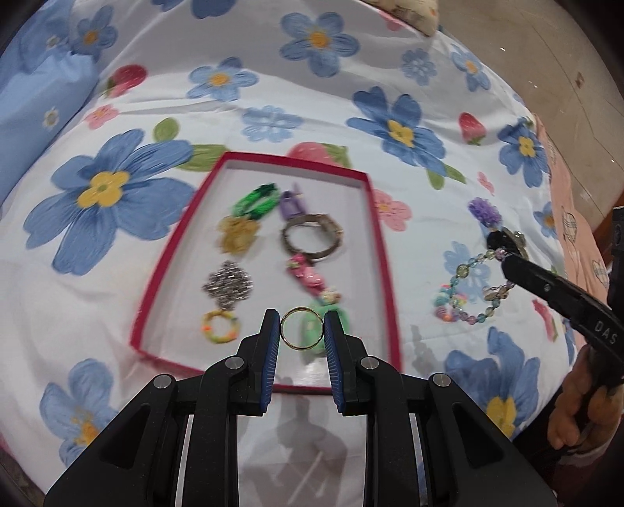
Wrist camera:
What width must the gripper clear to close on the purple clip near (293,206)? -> 0.031 metres
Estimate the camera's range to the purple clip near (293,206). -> 0.283 metres
